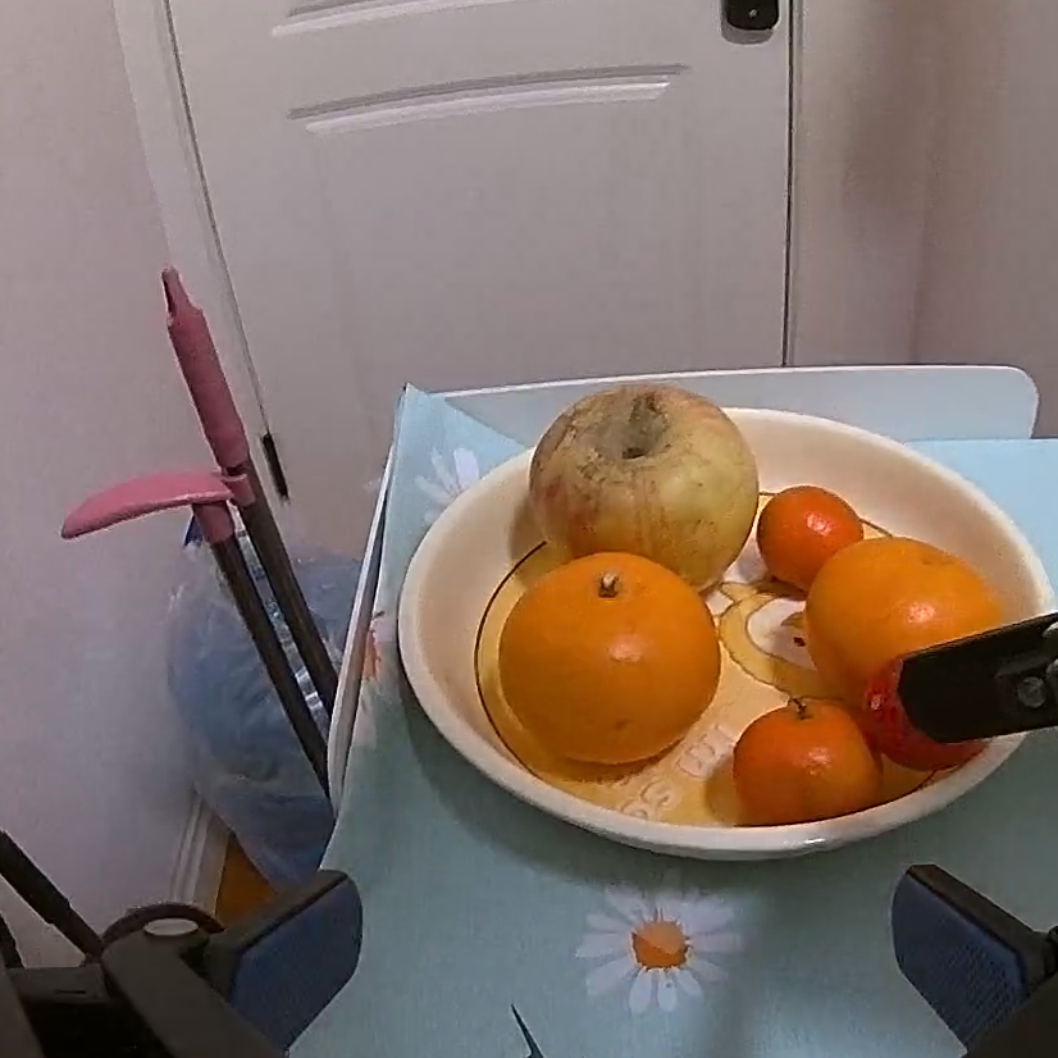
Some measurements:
**Question:** How wide does the hand have to open to take the orange at x=607, y=653 (centimetres)?
**Answer:** 6 cm.

**Question:** depth from camera for the cream oval bowl
Use centimetres.
**Answer:** 31 cm.

